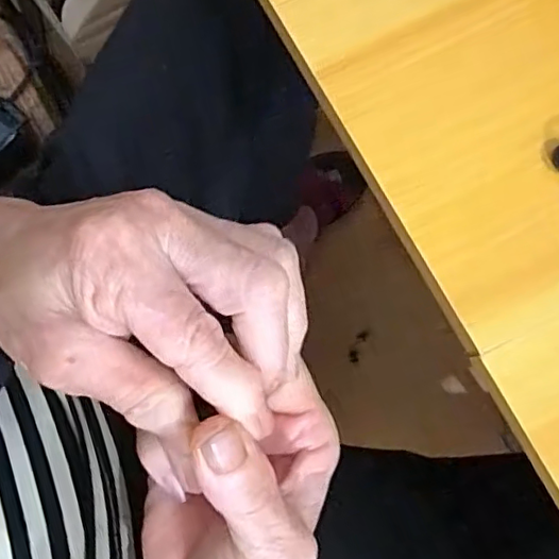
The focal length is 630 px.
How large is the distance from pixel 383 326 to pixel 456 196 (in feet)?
1.658

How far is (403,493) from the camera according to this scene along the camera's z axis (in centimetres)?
50.5

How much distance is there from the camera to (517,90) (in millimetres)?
337

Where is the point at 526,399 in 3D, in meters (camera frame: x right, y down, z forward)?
(0.117, 0.057, 0.311)

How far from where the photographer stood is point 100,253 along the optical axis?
18.1 cm

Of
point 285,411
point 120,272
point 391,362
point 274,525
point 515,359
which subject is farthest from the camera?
point 391,362

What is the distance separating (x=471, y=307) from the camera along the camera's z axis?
0.317 m

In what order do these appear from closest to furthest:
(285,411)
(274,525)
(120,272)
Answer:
(120,272), (274,525), (285,411)

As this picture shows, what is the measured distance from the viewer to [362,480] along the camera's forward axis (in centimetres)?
51.0

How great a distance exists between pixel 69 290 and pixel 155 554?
12.6 centimetres

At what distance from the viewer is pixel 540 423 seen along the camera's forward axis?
1.017 ft

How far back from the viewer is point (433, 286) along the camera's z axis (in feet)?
1.049

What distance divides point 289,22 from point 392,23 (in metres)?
0.055

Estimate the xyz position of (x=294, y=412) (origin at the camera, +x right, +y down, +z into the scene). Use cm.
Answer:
(0.6, 5.1, 24.5)

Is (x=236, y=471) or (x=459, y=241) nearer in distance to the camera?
(x=236, y=471)

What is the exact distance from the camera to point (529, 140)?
33.3 cm

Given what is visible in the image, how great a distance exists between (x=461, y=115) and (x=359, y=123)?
5.3cm

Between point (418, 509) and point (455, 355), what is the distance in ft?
1.081

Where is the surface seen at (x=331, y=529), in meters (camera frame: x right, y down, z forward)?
(0.038, 0.188, 0.483)

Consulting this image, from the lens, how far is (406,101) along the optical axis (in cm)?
33.1

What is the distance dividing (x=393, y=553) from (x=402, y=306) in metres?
0.384

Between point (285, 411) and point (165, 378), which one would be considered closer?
point (165, 378)

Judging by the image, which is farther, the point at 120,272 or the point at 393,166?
the point at 393,166
